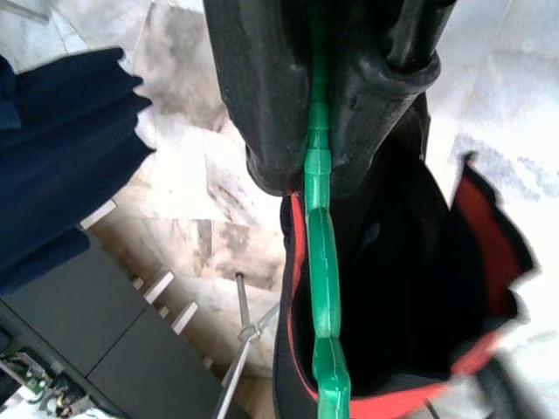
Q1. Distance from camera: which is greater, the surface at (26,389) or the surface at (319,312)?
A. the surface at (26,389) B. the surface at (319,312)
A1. A

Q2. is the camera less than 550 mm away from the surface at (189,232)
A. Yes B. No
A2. B

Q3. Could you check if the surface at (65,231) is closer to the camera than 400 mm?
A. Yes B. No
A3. B

